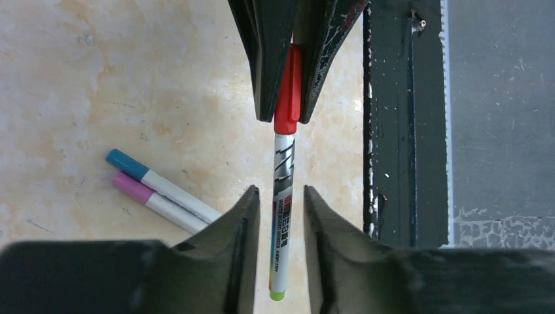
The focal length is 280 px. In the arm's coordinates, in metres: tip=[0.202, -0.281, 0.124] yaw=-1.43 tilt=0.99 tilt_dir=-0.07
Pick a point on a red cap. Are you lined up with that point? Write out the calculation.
Red cap: at (288, 107)
Where the gripper would land, going straight down: (282, 193)
Gap right in the picture ≈ -0.006 m (measured parallel to the ground, though from here the point appears right of the landing spot)
Gap up in the picture ≈ 0.039 m
Picture right, in the arm's axes = (cos(yaw), sin(yaw)) = (cos(-1.43), sin(-1.43)) = (0.140, -0.990)
Picture up, in the arm's axes = (-sin(yaw), cos(yaw)) = (0.990, 0.140)
Move = gap right * picture right + gap up * picture up = -0.006 * (0.140, -0.990) + 0.039 * (0.990, 0.140) = (0.038, 0.011) m
New position = tip + move = (0.202, -0.281) + (0.038, 0.011) = (0.240, -0.270) m
Length of the move = sqrt(0.038^2 + 0.011^2) = 0.040 m
Lined up (within 0.02 m)? 0.040 >= 0.02, so no
